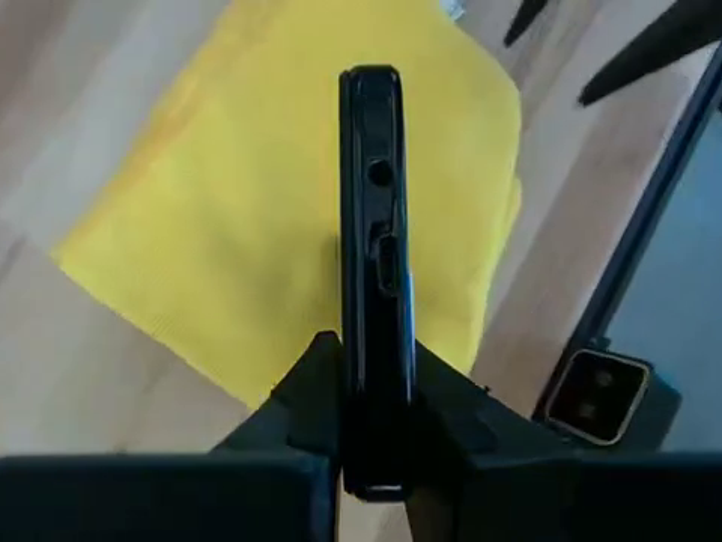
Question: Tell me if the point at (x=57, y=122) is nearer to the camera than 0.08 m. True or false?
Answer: false

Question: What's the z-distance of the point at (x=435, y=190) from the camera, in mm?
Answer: Somewhere near 230 mm.

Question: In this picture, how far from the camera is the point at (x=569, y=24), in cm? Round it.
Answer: Approximately 29 cm.

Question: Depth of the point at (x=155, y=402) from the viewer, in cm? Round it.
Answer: Depth: 21 cm.

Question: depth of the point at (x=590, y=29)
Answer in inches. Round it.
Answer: Approximately 11 in.

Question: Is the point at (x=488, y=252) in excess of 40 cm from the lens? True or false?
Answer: false

